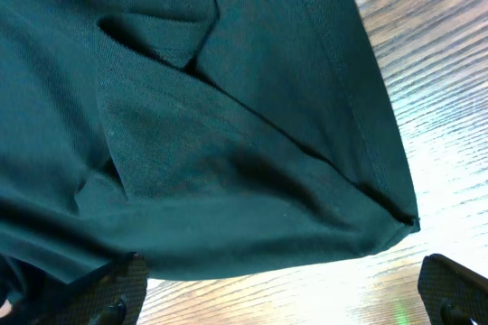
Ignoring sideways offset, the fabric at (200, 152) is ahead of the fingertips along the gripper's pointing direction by 3.8 inches.
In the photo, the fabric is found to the left of the gripper.
